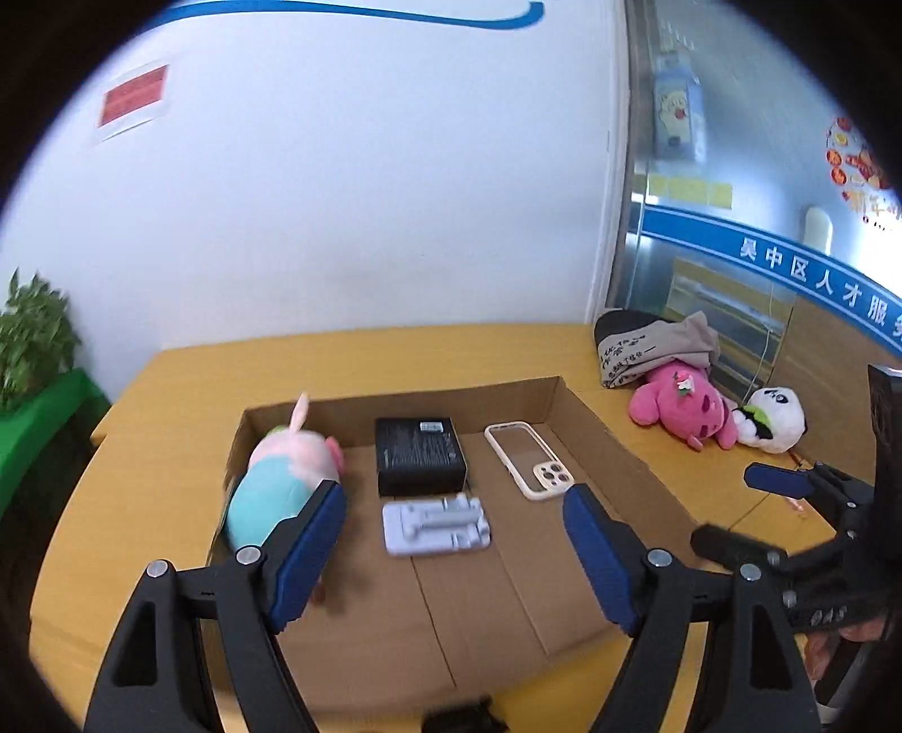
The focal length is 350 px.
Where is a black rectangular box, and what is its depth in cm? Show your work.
Position in the image: (418, 451)
Opposite edges: (376, 457), (463, 457)
Span in the image = 463 - 376 = 87 px
Actual span ≈ 10.0 cm
Depth = focal length * actual span / span in the image = 350 * 10.0 / 87 = 40.2 cm
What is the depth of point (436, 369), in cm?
70.2
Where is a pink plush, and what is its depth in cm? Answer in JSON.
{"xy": [677, 395], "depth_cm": 50.1}
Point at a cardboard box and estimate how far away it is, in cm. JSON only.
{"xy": [405, 635], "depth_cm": 24.1}
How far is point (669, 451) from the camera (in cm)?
50.0
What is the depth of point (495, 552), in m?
0.330
